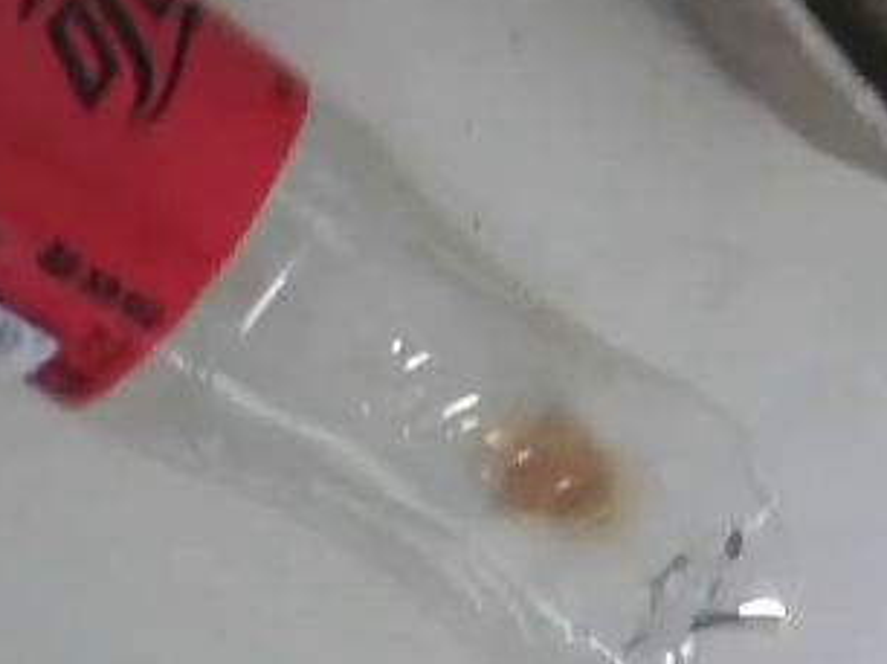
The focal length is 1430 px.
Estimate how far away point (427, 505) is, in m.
0.280
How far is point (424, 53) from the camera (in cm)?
25.0
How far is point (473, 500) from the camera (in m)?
0.283
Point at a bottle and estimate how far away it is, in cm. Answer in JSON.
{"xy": [357, 369], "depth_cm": 26.6}
